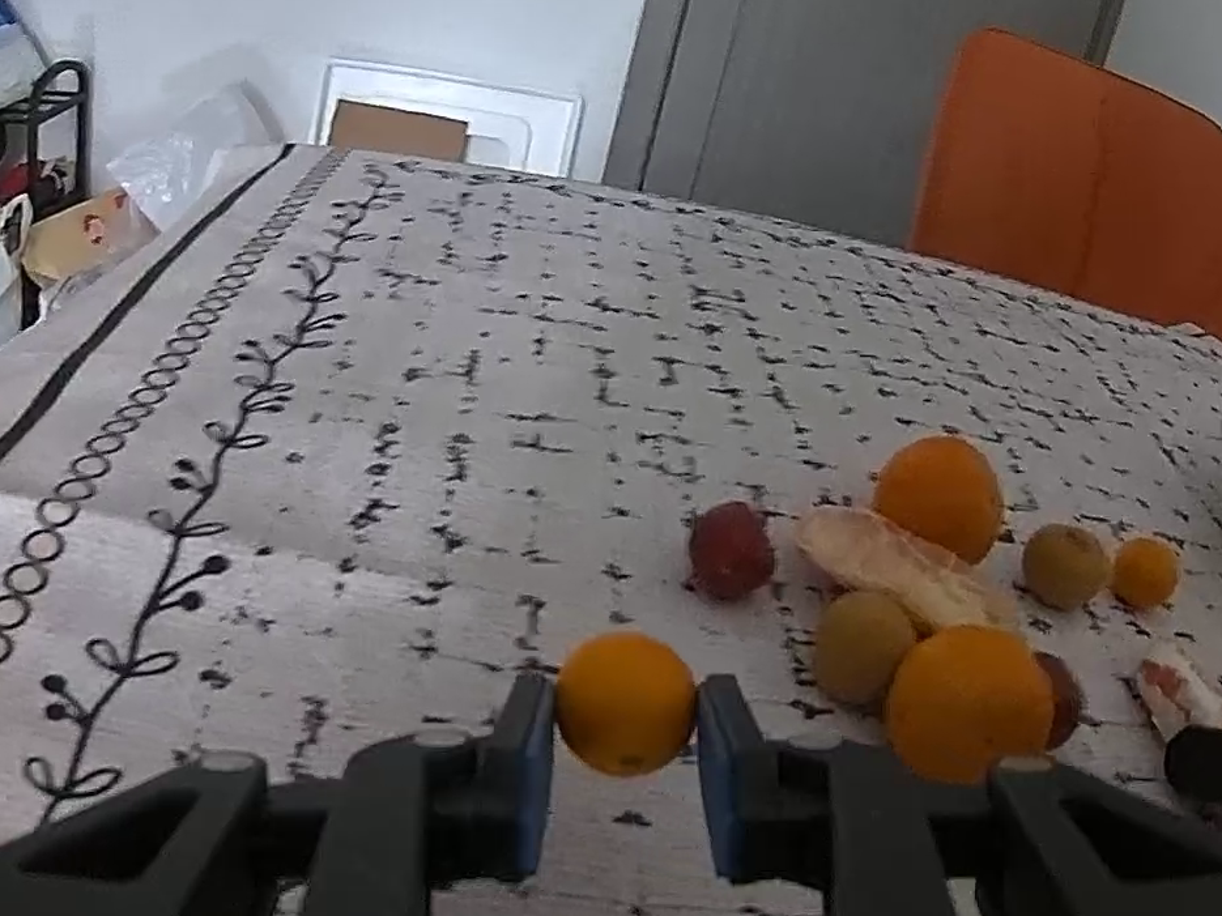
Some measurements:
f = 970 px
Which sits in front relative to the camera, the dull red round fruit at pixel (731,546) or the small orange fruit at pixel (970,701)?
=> The small orange fruit
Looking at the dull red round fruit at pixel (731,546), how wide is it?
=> 0.9 inches
